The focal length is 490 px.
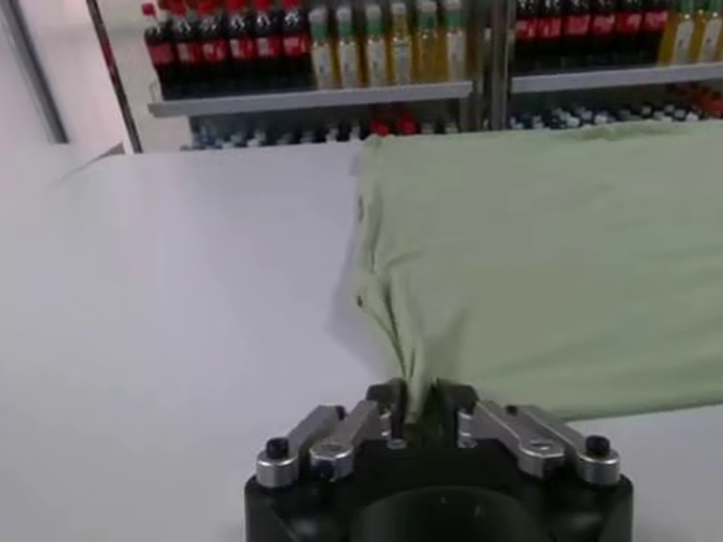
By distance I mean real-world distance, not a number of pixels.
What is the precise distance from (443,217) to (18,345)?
304 millimetres

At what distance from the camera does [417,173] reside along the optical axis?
48.8 cm

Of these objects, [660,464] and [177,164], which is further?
[177,164]

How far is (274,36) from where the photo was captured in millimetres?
1296

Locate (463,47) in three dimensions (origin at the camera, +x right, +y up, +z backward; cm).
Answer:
(27.4, 59.6, -129.0)

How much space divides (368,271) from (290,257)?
0.07 m

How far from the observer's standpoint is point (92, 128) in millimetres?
2154

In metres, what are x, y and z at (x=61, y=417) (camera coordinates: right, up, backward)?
(-0.150, -0.073, -0.250)

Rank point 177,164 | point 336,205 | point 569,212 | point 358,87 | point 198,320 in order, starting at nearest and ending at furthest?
point 198,320 < point 569,212 < point 336,205 < point 177,164 < point 358,87

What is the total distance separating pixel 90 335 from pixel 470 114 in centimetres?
127.4

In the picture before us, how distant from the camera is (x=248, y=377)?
0.26 meters

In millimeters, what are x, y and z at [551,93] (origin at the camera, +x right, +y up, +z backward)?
(601, 560, -1501)

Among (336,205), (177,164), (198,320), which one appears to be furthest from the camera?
(177,164)

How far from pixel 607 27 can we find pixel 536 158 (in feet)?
3.49

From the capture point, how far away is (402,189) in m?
0.45

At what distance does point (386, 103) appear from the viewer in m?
1.50

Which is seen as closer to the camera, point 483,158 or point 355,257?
point 355,257

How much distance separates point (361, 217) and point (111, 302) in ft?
0.64

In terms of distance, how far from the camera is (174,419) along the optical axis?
24.2cm

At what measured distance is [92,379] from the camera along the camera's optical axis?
27.2 centimetres

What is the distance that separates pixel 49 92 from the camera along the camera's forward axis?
201.0 cm

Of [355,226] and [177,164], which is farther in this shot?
[177,164]

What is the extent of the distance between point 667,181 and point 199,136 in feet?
4.91
